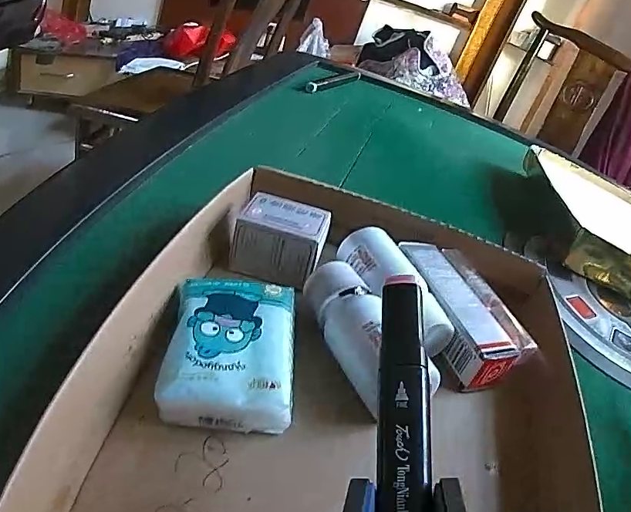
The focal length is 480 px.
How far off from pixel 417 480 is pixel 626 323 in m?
0.328

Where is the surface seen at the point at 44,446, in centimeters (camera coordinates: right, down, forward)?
(-9.2, 5.5, 12.9)

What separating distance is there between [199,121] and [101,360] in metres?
0.301

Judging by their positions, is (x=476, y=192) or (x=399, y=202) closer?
(x=399, y=202)

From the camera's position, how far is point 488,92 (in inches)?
82.89

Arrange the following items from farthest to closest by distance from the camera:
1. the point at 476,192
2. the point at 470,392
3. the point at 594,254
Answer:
the point at 476,192 > the point at 594,254 > the point at 470,392

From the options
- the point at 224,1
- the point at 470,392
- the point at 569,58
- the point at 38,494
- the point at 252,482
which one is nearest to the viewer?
the point at 38,494

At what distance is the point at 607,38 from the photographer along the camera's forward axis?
1.804 metres

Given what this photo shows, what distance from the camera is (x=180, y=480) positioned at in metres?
0.161

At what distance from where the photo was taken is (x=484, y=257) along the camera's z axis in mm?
288

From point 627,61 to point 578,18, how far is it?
0.955 metres

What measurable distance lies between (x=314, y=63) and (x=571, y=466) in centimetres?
67.4

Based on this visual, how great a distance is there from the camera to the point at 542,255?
0.387m

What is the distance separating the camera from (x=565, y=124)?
124.7 cm

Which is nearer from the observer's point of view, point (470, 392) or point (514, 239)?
point (470, 392)

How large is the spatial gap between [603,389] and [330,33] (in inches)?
89.36

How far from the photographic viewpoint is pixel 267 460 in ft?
0.575

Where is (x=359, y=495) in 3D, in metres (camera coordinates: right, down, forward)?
(0.010, 0.058, 0.104)

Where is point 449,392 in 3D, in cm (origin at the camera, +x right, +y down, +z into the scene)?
(6.7, 6.8, 22.5)

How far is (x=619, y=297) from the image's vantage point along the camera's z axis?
1.216 feet

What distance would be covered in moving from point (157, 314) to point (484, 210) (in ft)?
1.058

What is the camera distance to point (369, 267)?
0.248 metres

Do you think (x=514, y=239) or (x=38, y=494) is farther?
(x=514, y=239)
